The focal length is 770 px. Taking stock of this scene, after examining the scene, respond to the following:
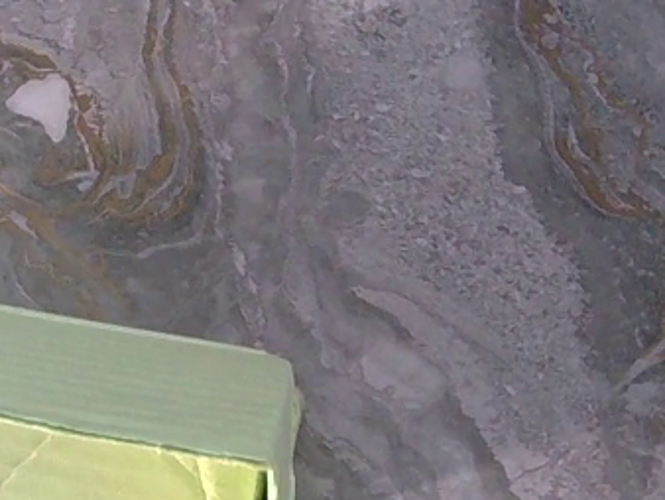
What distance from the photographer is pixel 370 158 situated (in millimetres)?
231

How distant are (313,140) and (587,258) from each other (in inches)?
3.41

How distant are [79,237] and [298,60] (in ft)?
0.278

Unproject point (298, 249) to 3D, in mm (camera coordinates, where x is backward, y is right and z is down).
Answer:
(-225, -10, 0)

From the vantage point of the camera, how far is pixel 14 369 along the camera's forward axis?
3.86 inches

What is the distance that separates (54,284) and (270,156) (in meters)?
0.074

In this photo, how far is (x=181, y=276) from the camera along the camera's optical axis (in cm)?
22.1

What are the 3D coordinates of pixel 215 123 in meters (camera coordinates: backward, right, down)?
(-0.231, -0.036, -0.038)

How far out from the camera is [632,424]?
0.220m

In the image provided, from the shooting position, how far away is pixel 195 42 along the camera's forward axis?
0.236 meters

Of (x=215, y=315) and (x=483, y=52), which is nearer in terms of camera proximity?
(x=215, y=315)

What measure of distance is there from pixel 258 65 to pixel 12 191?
8.3 centimetres

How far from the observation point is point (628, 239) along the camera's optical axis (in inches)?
9.07

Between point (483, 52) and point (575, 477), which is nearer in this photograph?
point (575, 477)

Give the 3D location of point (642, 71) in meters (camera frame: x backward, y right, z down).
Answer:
(-0.241, 0.093, -0.053)

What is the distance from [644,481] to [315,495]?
3.57 inches

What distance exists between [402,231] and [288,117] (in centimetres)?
4.8

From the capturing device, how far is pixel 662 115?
0.239 metres

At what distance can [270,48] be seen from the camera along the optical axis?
0.777 ft

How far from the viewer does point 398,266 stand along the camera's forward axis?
0.739 ft
